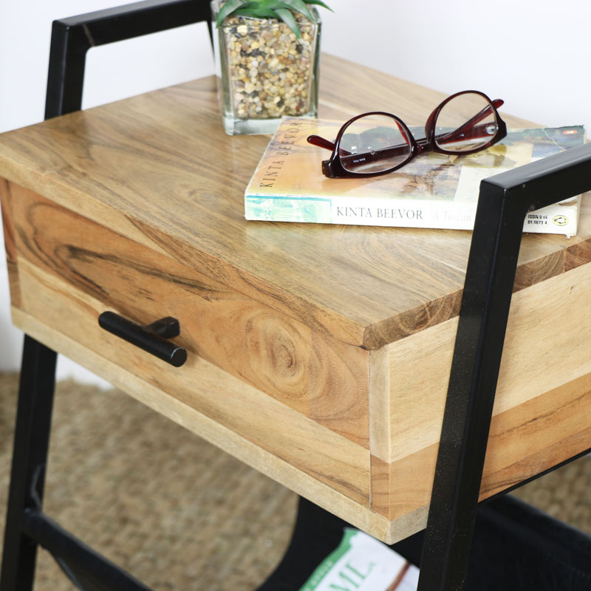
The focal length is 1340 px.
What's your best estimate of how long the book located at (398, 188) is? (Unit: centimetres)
19.6 centimetres
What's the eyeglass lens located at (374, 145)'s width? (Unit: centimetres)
4.4 centimetres
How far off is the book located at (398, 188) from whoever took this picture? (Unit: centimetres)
78.8 centimetres
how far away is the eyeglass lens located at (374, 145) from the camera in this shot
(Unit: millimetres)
837 millimetres
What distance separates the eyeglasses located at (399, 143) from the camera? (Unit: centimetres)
84.2 centimetres
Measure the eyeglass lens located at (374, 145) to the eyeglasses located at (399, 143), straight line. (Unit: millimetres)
17 millimetres
